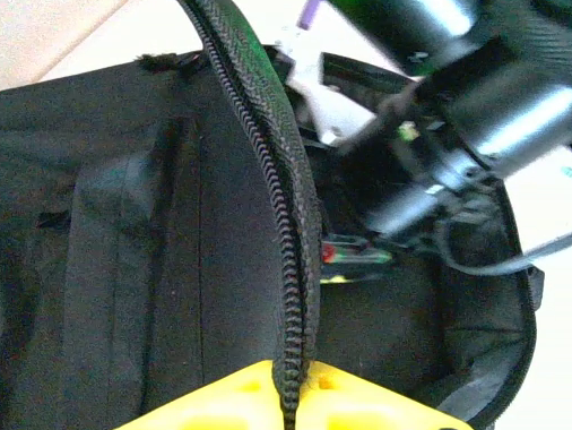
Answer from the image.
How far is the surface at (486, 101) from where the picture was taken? 15.2 cm.
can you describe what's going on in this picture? a black fabric bag lies on a pale surface, with its zippered edge pulled up close to the camera by a yellow gripper. a small red and green item shows inside the bag, and blurry black and silver robot-like parts with a cable are at the upper right.
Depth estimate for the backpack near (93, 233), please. 30.2 cm.
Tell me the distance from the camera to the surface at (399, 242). 20.5 cm.
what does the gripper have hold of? the zippered edge of the black fabric
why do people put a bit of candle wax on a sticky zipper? the wax cuts down friction so the slider glides along the teeth more easily.
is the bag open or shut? it's open
